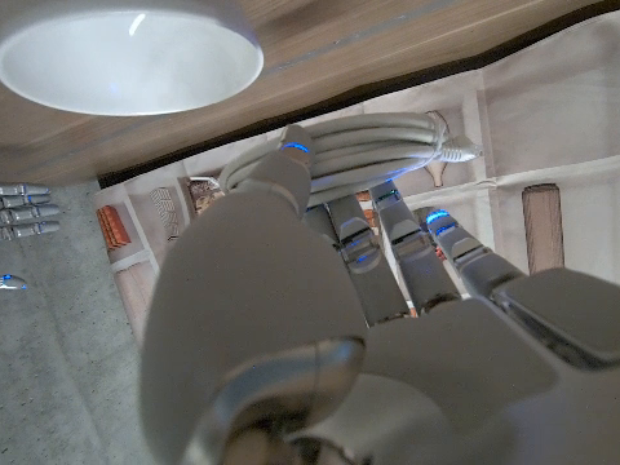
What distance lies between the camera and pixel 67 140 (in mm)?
476

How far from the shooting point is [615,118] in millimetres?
414

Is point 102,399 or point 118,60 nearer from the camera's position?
point 118,60

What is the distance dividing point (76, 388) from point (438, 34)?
1.135 m

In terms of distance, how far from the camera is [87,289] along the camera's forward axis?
88.4cm

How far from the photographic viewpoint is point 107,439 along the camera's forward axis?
86.2 centimetres

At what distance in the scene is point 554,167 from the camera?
0.463 metres

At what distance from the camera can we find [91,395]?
0.842 meters

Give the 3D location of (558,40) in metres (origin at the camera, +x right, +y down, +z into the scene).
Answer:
(0.371, -0.262, 0.427)

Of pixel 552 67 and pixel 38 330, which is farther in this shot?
pixel 38 330

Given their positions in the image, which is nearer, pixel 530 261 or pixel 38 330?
pixel 530 261

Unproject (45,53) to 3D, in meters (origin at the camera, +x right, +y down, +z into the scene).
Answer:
(-0.149, -0.092, 0.171)

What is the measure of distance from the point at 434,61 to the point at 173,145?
0.556 meters

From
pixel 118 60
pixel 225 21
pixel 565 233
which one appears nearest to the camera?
pixel 225 21

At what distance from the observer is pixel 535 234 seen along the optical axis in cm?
49.6

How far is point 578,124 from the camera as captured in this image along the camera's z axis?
0.438 metres

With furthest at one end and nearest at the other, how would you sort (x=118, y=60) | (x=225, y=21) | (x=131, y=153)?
(x=131, y=153) → (x=118, y=60) → (x=225, y=21)

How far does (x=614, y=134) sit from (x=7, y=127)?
2.727 ft

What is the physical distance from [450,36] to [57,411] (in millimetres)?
1168

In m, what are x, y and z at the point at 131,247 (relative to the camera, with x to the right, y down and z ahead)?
(-0.497, 0.040, 0.813)

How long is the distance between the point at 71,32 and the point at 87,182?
0.891 m

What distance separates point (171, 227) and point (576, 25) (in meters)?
0.876

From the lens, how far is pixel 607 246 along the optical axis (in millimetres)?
450
